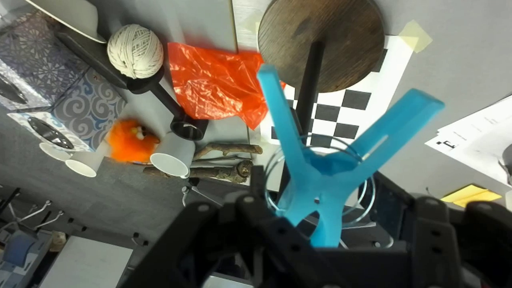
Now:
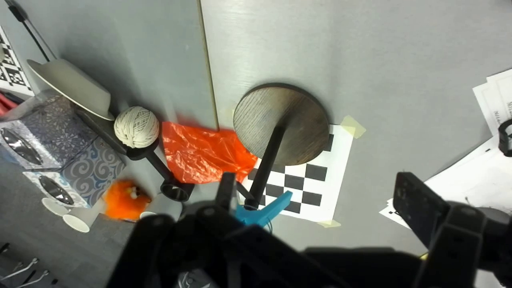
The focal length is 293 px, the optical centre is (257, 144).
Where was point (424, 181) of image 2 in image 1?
[492, 104]
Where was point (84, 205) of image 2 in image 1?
[86, 149]
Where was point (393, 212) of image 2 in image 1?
[441, 142]
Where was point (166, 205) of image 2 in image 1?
[177, 145]
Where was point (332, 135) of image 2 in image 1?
[385, 50]
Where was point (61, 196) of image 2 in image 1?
[57, 139]
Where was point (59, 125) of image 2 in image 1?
[38, 52]
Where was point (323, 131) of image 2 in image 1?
[376, 44]
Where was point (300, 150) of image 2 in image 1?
[341, 72]
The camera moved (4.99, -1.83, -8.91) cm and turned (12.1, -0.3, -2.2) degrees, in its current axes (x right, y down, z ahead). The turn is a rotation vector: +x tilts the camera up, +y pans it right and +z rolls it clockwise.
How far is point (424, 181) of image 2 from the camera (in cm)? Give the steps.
Same point in image 1: (492, 104)
Lens distortion: small
Corrected for the turn = (492, 104) rotated by (-12.1, 0.3, 2.2) degrees = (494, 175)
Parallax in x = 494 - 424 = 70 px
Pixels from centre = 494 - 257 = 237 px
Depth = (focal length · move right - pixels from centre · move ahead) / parallax = (293 · 4.99 - 237 · (-8.91)) / 70 = (1462.07 - (-2111.67)) / 70 = 3573.74 / 70 = 51.1 cm
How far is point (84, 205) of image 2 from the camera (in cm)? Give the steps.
Same point in image 1: (86, 149)
Lens distortion: small
Corrected for the turn = (86, 149) rotated by (-12.1, 0.3, 2.2) degrees = (83, 205)
Parallax in x = 83 - 84 = -1 px, too small to triangulate
Depth by eye ≈ 63.9 cm
